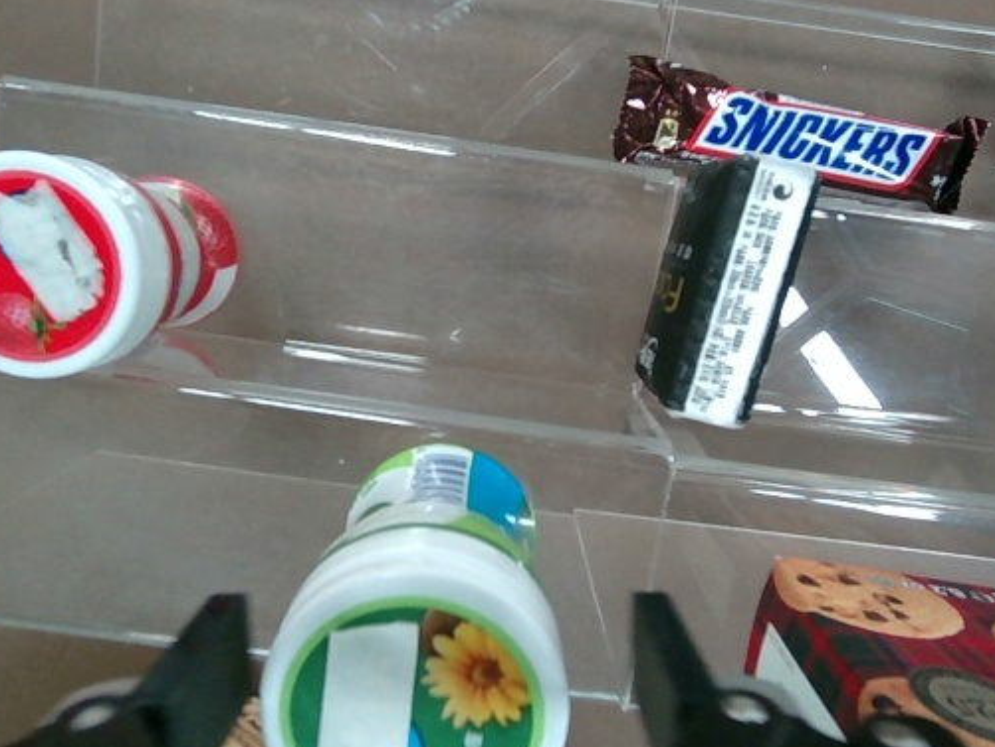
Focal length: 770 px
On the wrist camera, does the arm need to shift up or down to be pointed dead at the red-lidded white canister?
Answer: up
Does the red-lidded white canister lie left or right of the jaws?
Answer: left
